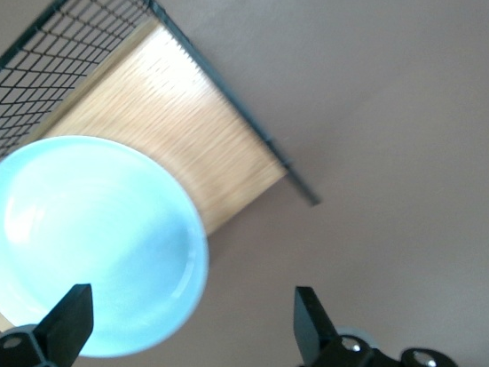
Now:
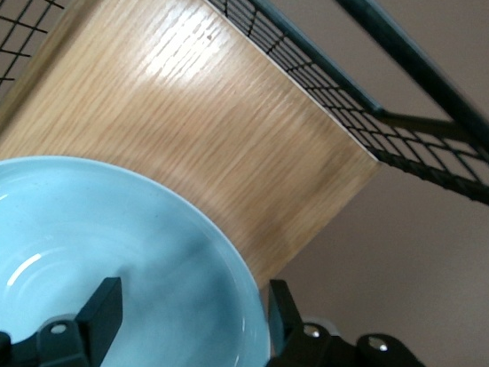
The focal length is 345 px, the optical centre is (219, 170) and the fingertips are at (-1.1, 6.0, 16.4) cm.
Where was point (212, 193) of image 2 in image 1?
[185, 171]
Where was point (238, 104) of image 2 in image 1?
[205, 123]
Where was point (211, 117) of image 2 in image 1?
[188, 128]
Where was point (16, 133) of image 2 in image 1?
[70, 120]
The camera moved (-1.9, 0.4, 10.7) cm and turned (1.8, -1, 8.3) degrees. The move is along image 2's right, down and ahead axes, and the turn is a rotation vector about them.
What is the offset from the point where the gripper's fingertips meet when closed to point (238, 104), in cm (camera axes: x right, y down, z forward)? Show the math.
Same point in image 1: (205, 123)
Lens distortion: small
Without the rotation = (205, 123) rotated by (-1.8, 1, -8.3) degrees = (205, 136)
Shift in x = 205 - 238 = -33 px
Pixels from centre = 205 - 219 = -14 px
Depth = (focal length * move right - pixels from centre * move ahead) / shift = (345 * (-1.9) - (-14) * 10.7) / (-33) = (-655.5 - (-149.8)) / (-33) = -505.7 / (-33) = 15.3 cm
Right of the camera = (x - centre x) * depth / focal length = (238 - 219) * 15.3 / 345 = 0.8 cm
Down from the camera = (y - centre y) * depth / focal length = (104 - 170) * 15.3 / 345 = -2.9 cm
From the fingertips = (right, down, depth) - fingertips = (0.8, -2.9, 15.3) - (-1.1, 6.0, 16.4) = (1.9, -8.9, -1.1) cm
Between the fingers? no
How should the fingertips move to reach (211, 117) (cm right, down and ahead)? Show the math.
Same point in image 1: (188, 128)
Lens distortion: small
Without the rotation = (188, 128) rotated by (-1.8, 1, -8.3) degrees = (189, 143)
Shift in y = 143 - 117 = 26 px
Pixels from centre = 143 - 170 = -27 px
Depth = (focal length * move down - pixels from centre * move ahead) / shift = (345 * 0.4 - (-27) * 10.7) / 26 = (138 - (-288.9)) / 26 = 426.9 / 26 = 16.4 cm
Right of the camera = (x - centre x) * depth / focal length = (211 - 219) * 16.4 / 345 = -0.4 cm
Down from the camera = (y - centre y) * depth / focal length = (117 - 170) * 16.4 / 345 = -2.5 cm
From the fingertips = (right, down, depth) - fingertips = (-0.4, -2.5, 16.4) - (-1.1, 6.0, 16.4) = (0.7, -8.5, 0.0) cm
Between the fingers? no
